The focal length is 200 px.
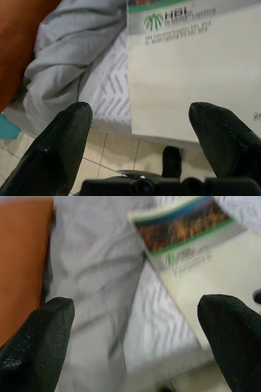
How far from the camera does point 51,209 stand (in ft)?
1.451

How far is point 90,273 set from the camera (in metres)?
0.309

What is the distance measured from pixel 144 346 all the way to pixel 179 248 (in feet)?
0.641

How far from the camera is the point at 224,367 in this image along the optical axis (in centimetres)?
8.0

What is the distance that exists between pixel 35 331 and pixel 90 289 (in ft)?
0.794

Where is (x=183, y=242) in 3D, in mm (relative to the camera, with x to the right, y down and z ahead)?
(103, -100, 386)

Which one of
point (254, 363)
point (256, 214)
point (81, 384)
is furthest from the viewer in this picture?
point (256, 214)

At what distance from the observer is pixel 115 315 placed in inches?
11.82

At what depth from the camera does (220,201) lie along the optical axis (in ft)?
1.391

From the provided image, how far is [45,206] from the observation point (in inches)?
16.51

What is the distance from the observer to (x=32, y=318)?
7.2 centimetres

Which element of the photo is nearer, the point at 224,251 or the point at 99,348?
the point at 99,348

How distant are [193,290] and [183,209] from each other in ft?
0.634

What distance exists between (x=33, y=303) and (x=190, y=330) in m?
0.251

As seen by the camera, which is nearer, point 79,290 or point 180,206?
point 79,290

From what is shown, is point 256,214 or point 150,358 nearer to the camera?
point 150,358

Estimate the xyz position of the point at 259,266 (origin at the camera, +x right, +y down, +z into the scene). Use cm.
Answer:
(22.6, -4.9, 34.9)

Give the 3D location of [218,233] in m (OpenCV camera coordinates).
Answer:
(0.172, -0.118, 0.386)

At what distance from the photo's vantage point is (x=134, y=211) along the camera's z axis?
15.47 inches

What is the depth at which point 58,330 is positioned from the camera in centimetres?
7.7

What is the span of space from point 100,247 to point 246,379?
0.966 feet

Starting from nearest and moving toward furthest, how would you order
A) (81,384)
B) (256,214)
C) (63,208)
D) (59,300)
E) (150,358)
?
(59,300) → (81,384) → (150,358) → (256,214) → (63,208)

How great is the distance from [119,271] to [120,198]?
202mm
